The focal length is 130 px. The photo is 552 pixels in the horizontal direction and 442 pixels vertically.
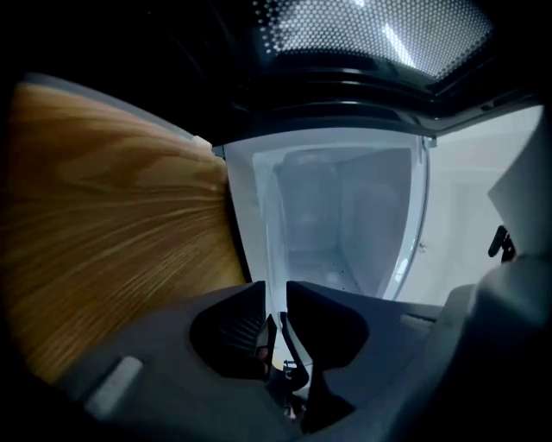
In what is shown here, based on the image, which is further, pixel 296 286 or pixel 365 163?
pixel 365 163

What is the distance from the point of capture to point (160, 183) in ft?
0.212

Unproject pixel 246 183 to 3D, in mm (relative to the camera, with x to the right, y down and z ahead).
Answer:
(-28, -32, 116)

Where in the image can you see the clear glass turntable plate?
[269,232]

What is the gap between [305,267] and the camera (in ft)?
1.178

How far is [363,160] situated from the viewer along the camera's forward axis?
0.659 ft

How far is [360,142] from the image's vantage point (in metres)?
0.098

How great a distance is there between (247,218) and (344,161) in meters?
0.289

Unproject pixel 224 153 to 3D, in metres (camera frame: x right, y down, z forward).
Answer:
(-0.047, -0.059, 0.108)

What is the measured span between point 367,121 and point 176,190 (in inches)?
5.95

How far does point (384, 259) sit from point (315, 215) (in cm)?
24.0

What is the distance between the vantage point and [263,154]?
11.1 centimetres

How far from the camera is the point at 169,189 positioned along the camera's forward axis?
0.071 m

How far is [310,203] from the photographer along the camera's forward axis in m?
0.380

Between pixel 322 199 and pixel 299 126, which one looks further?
pixel 322 199

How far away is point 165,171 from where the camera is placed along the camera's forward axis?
67 millimetres

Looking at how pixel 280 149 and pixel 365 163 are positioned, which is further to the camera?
pixel 365 163

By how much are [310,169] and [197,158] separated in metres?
0.314
